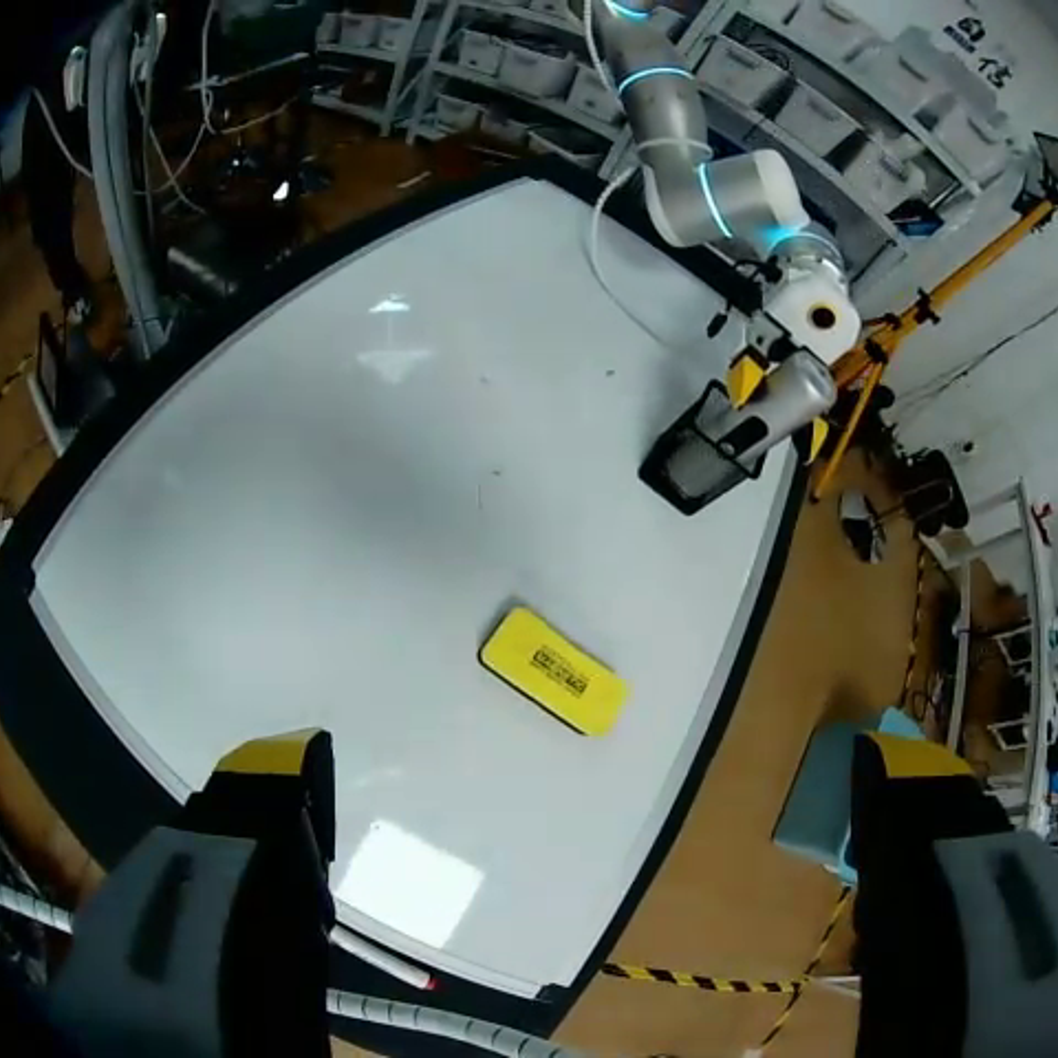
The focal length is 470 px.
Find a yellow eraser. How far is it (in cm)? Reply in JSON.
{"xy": [525, 651], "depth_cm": 32.4}
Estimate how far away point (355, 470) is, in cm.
34.0
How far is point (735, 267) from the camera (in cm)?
73.2
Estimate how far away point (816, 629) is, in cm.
158.7
